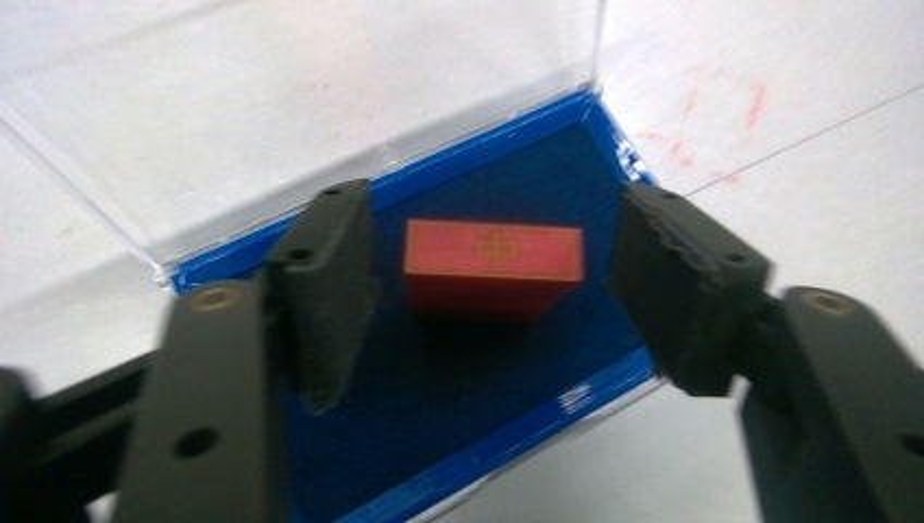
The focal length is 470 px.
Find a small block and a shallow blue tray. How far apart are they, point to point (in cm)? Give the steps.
Small block: pixel (493, 266), depth ≈ 9.1 cm
Shallow blue tray: pixel (458, 434), depth ≈ 11.7 cm
Gap in the image plane ≈ 4.2 cm
Depth gap = 11.7 - 9.1 = 2.6 cm
Straight-line distance = √(gap in the image plane² + depth gap²) = √(4.2² + 2.6²) = 4.9 cm
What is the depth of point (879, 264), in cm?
15.3
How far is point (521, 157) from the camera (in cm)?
14.1
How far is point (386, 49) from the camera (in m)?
0.167
